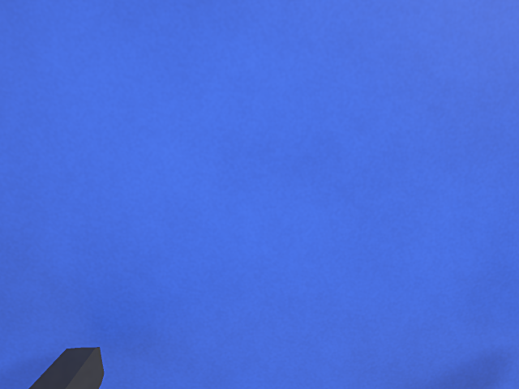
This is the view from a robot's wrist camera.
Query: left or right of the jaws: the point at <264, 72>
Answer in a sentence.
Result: The lateral correction needed for the point at <264, 72> is to the left.
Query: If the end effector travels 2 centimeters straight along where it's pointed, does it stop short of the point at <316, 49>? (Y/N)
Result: N
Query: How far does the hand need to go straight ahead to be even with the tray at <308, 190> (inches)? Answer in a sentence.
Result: The tray at <308, 190> lies ahead of the gripper tips, along the gripper axis, by 0.3 inches.
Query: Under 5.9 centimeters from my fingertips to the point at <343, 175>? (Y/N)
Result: Y
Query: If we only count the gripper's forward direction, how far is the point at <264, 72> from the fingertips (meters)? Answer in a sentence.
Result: Counting only the direction the gripper points, the point at <264, 72> is ahead of the jaw tips by 0.007 meters.
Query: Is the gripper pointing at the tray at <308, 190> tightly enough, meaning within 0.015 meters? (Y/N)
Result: N
